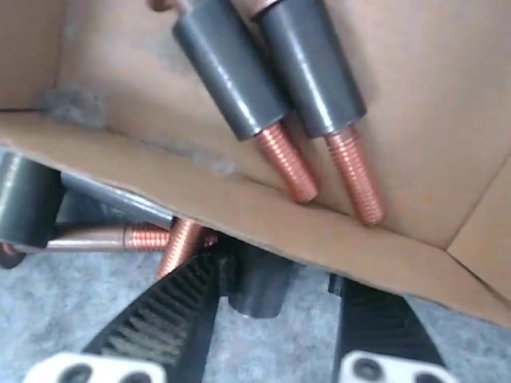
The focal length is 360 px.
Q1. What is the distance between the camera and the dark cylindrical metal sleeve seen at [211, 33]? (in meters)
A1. 0.093 m

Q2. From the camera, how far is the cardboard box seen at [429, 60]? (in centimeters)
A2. 10.6 cm

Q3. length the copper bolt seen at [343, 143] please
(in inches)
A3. 1.2 in

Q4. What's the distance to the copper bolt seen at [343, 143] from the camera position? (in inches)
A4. 4.1 in

